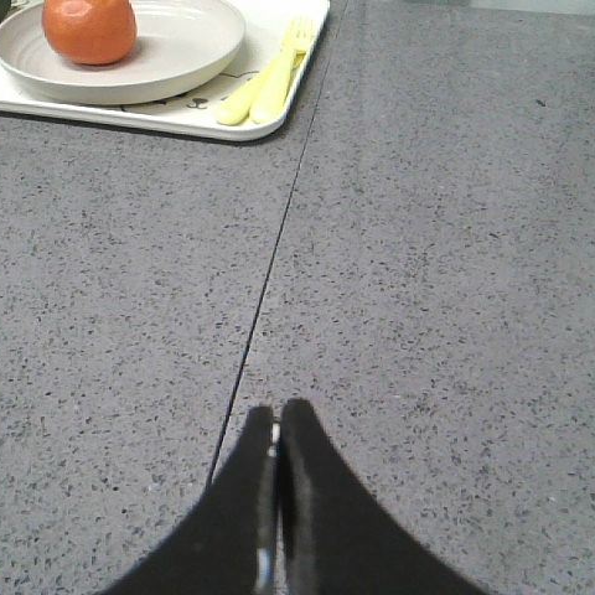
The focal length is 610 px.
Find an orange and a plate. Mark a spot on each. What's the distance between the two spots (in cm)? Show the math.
Orange: pixel (91, 31), depth ~ 46.4 cm
Plate: pixel (187, 37), depth ~ 55.4 cm
Offset across the image ~ 6.8 cm
Depth offset = 55.4 - 46.4 = 9.0 cm
Distance = sqrt(offset across the image**2 + depth offset**2) = sqrt(6.8**2 + 9.0**2) = 11.3 cm
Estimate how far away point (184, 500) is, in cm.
24.6
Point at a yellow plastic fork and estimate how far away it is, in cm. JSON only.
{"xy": [298, 40], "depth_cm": 52.6}
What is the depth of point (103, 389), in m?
0.282
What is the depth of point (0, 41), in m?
0.488
